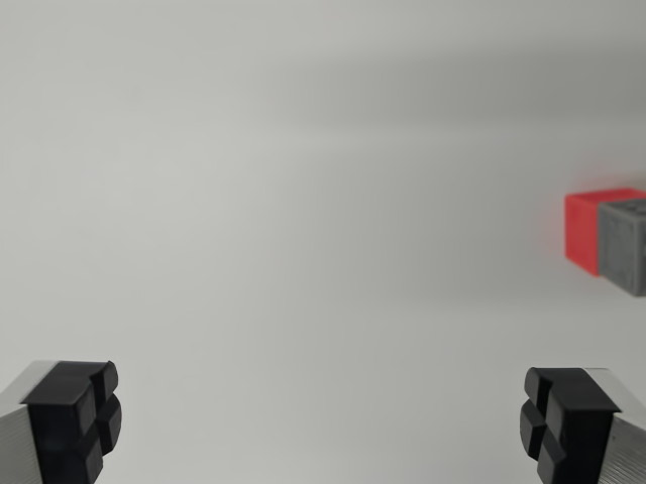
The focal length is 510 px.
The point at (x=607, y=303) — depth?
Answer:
around 45.1 centimeters
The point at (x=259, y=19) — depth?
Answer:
around 39.7 centimeters
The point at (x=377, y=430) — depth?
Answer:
around 48.9 centimeters
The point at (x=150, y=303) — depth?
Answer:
around 45.9 centimeters
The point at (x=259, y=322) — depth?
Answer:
around 46.2 centimeters
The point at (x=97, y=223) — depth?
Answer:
around 44.1 centimeters
